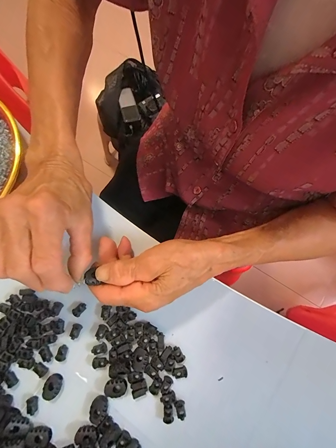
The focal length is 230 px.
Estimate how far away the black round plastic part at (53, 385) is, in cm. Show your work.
Opposite edges: (58, 373), (46, 400)
True span ≈ 3.0 cm
Apparent span = √((58 - 46)² + (400 - 373)²) = 30 px
Depth = focal length × true span / apparent span = 230 × 3.0 / 30 = 23.0 cm
